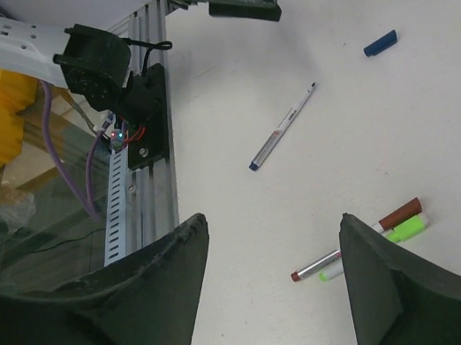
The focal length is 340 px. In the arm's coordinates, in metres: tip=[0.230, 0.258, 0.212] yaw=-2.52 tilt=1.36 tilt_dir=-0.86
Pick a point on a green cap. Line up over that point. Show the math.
Green cap: at (416, 224)
Going straight down, the gripper lands at: (364, 289)
Offset right in the image: about 0.054 m
Offset up in the image: about 0.051 m
Image right, in the arm's axes = (cos(yaw), sin(yaw)) = (cos(-2.52), sin(-2.52)) = (-0.813, -0.582)
Image up, in the arm's axes = (-sin(yaw), cos(yaw)) = (0.582, -0.813)
Move = offset right * image right + offset up * image up = 0.054 * (-0.813, -0.582) + 0.051 * (0.582, -0.813) = (-0.014, -0.073) m
Goal = tip + move = (0.230, 0.258) + (-0.014, -0.073) = (0.216, 0.185) m
Length of the move = sqrt((-0.014)^2 + (-0.073)^2) = 0.074 m
Lined up before the move (within 0.02 m)? 0.074 >= 0.02, so no
